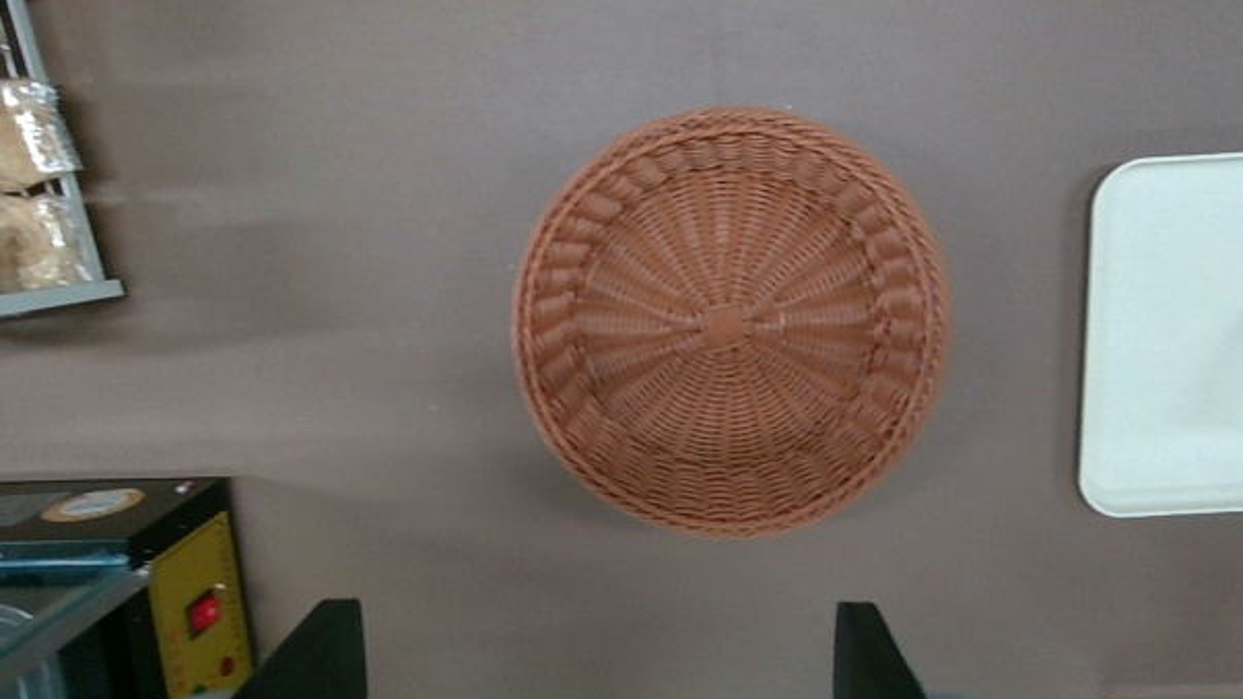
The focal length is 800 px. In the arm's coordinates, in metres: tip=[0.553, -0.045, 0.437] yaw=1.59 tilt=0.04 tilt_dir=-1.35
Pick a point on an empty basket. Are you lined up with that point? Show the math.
Empty basket: at (730, 316)
Going straight down, the gripper lands at: (670, 327)
Error right in the image ≈ 0.044 m
Error up in the image ≈ 0.008 m
Image right, in the arm's axes = (cos(yaw), sin(yaw)) = (cos(1.59), sin(1.59)) = (-0.019, 1.000)
Image up, in the arm's axes = (-sin(yaw), cos(yaw)) = (-1.000, -0.019)
Move = error right · image right + error up · image up = 0.044 · (-0.019, 1.000) + 0.008 · (-1.000, -0.019) = (-0.009, 0.044) m
Goal = tip + move = (0.553, -0.045) + (-0.009, 0.044) = (0.544, -0.001) m
Length of the move = √((-0.009)² + 0.044²) = 0.045 m
Lined up (within 0.02 m)? 0.045 ≥ 0.02, so no
